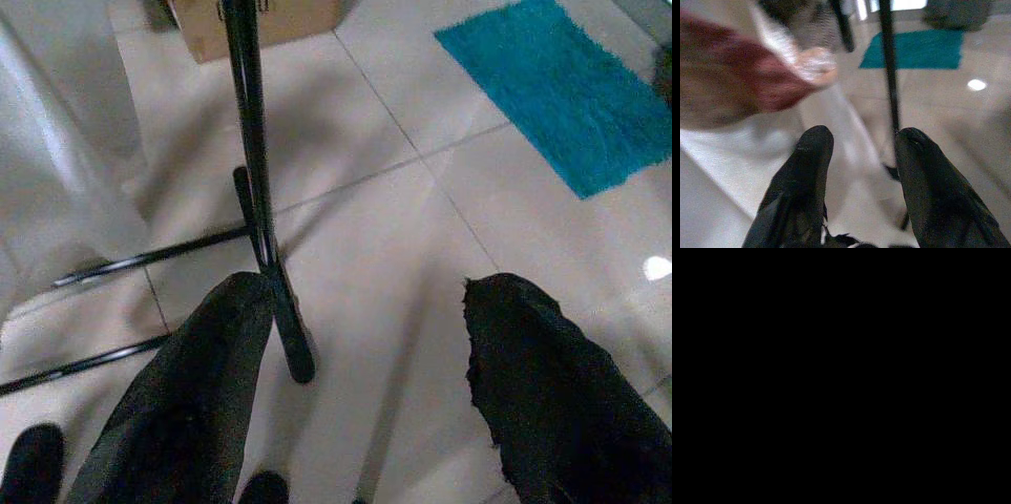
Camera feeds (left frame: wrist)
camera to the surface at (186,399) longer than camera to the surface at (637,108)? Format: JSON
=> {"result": false}
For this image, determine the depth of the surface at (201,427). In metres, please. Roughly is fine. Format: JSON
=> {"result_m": 0.06}
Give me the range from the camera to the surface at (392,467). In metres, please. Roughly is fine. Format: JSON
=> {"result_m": 0.62}
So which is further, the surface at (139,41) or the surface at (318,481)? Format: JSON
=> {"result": "surface at (139,41)"}
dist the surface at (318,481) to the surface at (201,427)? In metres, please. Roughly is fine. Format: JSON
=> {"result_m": 0.62}
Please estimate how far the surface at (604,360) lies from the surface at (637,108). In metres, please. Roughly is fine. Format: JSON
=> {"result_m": 1.08}
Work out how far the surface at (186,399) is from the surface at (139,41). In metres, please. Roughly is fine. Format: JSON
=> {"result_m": 1.02}
